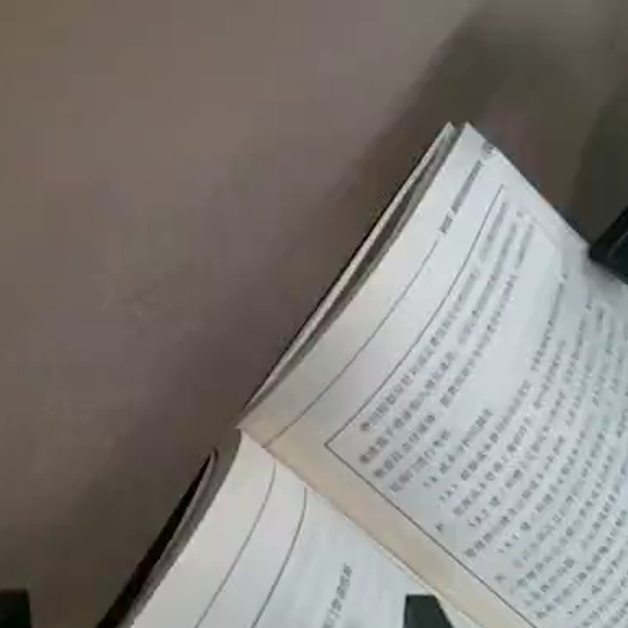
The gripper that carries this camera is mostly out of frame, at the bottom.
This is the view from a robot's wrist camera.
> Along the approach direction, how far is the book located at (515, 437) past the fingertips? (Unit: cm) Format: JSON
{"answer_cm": 5.0}
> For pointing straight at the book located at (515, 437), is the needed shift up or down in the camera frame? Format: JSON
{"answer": "up"}
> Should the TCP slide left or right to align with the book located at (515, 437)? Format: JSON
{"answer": "right"}
